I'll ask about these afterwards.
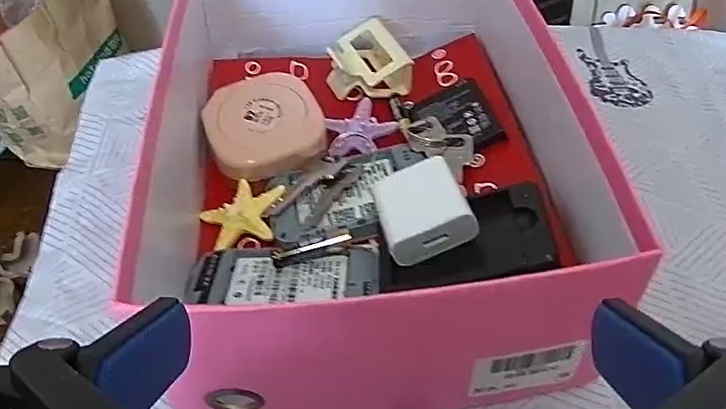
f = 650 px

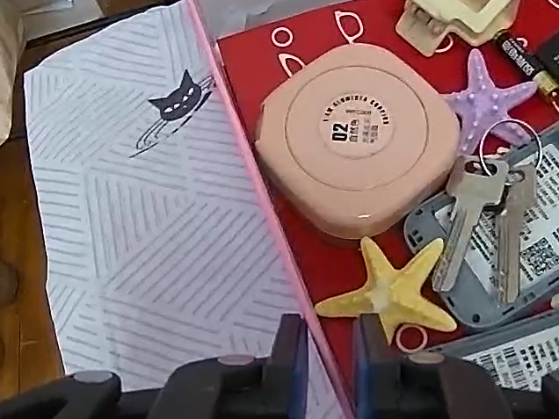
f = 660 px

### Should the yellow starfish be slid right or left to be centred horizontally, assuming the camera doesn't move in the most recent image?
Left

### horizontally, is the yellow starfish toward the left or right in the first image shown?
Left

